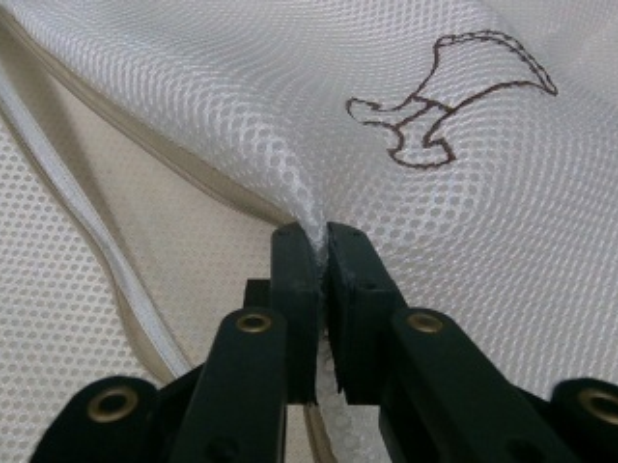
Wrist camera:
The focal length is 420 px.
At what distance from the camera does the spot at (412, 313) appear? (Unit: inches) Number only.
3.0

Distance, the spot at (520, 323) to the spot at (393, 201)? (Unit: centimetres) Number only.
7.1

